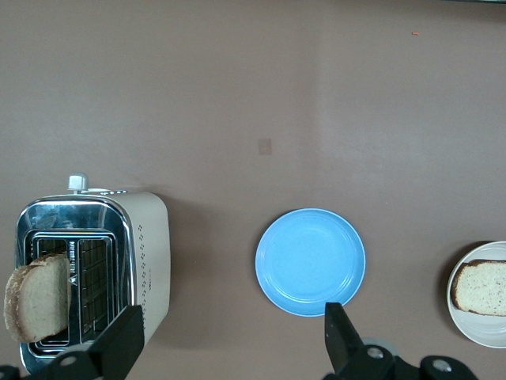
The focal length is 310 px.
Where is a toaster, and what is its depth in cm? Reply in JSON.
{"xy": [111, 233], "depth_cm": 39.0}
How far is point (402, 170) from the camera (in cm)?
56.6
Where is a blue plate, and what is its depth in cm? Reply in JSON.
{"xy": [310, 263], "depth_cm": 56.9}
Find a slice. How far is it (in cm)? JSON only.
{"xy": [478, 285], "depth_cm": 55.3}
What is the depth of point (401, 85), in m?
0.558
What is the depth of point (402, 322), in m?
0.580
